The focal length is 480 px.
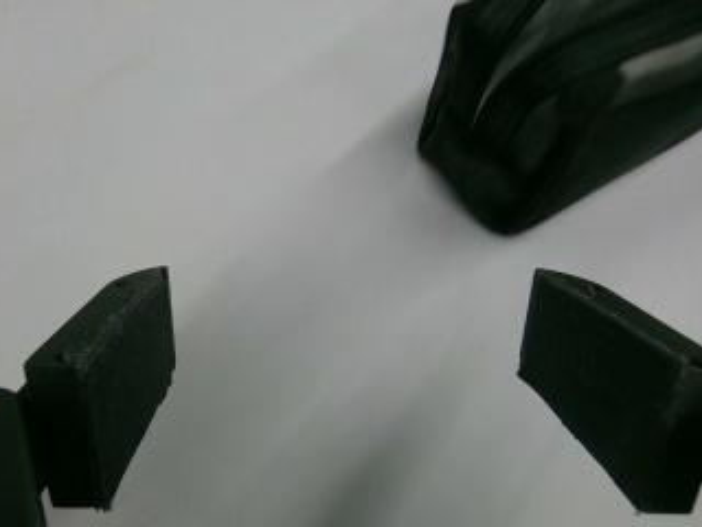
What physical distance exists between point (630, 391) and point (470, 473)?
0.077 m

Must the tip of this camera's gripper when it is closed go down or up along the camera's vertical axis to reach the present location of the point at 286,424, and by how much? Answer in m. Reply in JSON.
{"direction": "down", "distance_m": 0.042}

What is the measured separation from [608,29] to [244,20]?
17.3cm

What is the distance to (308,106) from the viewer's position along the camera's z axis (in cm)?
21.0

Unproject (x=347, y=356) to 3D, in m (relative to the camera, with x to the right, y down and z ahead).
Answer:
(-0.001, 0.030, 0.155)

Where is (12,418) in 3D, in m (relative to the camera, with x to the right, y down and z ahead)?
(-0.043, 0.020, 0.056)

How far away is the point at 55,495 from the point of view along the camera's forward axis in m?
0.065

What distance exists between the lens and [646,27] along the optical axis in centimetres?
13.1

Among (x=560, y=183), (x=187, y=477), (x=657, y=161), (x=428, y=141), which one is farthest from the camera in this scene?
(x=657, y=161)

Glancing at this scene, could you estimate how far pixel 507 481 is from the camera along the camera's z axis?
0.140 metres

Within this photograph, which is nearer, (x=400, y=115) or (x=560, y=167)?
(x=560, y=167)

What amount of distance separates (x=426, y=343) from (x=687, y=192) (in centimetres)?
12.6

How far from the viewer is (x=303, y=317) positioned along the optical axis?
160 millimetres

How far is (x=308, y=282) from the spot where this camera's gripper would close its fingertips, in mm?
56

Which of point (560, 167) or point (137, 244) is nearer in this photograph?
point (560, 167)

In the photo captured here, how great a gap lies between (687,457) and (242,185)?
15.7cm

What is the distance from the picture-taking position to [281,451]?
13.9 centimetres

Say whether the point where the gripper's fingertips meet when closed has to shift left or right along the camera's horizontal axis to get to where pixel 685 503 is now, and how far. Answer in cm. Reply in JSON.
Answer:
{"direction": "right", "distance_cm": 4.9}

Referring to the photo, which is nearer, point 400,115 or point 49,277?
point 49,277

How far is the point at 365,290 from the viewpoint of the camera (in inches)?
6.57

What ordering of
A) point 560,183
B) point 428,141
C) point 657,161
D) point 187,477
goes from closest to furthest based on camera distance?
point 187,477, point 560,183, point 428,141, point 657,161

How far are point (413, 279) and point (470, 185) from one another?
0.038m

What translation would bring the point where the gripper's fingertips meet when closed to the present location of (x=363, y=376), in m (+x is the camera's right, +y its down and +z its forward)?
(0.004, 0.029, 0.039)

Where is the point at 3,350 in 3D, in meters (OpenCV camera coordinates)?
(-0.115, 0.029, 0.146)

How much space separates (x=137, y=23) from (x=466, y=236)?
0.195 meters

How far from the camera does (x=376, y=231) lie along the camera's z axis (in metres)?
0.179

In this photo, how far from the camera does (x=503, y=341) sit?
6.36 inches
